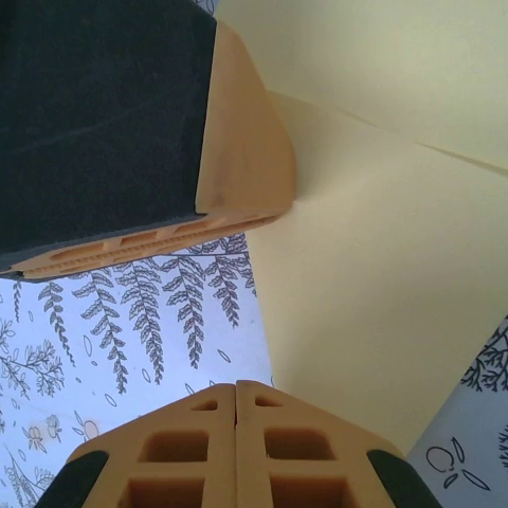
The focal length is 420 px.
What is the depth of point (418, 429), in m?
0.092
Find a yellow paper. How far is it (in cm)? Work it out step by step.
Position in the image: (405, 249)
Endpoints: (248, 234), (494, 329)
Apparent size = √((494 - 248)² + (329 - 234)²) = 264 px
Real size ≈ 6.1 cm
Distance from the camera = focal length × real size / apparent size = 420 × 6.1 / 264 = 9.7 cm
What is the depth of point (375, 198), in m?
0.095
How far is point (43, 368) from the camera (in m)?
0.178
